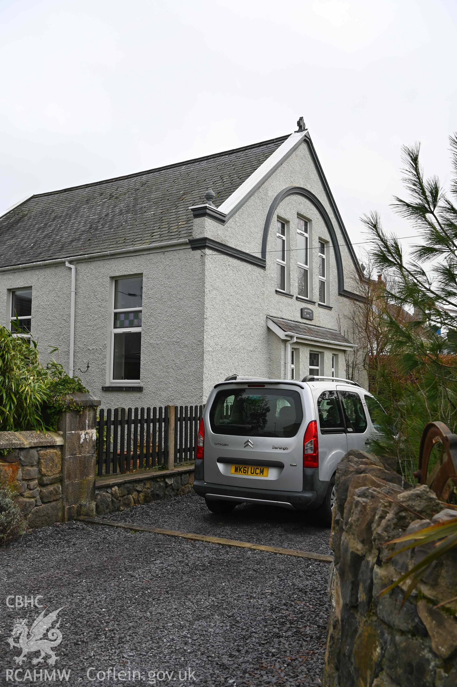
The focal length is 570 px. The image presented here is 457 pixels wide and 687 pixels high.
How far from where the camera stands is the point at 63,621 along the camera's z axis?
385 centimetres

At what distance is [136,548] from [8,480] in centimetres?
160

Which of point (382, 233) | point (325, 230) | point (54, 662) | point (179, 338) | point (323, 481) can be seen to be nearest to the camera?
point (54, 662)

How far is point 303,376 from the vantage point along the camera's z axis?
15.1m

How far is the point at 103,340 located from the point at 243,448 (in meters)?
7.32

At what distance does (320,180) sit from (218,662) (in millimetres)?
15604

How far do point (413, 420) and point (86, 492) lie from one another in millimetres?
4497

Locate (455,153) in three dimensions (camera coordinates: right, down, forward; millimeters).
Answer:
(1903, -1590, 4809)

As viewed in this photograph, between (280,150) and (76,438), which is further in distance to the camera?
(280,150)

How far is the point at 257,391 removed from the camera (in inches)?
276

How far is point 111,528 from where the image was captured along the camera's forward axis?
6578mm

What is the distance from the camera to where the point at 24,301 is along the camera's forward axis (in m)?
15.3

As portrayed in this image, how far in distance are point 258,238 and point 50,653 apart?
1147cm

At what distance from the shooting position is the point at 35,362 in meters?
7.62

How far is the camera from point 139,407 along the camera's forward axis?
10852mm

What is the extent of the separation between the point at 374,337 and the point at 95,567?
39.9 ft

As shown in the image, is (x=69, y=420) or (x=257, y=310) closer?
(x=69, y=420)

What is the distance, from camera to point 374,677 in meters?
2.26

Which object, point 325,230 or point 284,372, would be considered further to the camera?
point 325,230

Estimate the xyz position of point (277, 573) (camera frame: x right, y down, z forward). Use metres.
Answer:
(0.43, 1.99, 4.95)

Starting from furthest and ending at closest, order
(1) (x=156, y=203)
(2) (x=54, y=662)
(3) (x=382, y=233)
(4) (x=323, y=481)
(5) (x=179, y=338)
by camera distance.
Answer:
(1) (x=156, y=203) → (5) (x=179, y=338) → (4) (x=323, y=481) → (3) (x=382, y=233) → (2) (x=54, y=662)

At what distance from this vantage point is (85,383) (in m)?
13.6

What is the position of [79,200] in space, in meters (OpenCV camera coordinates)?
(-4.51, -4.34, 17.39)
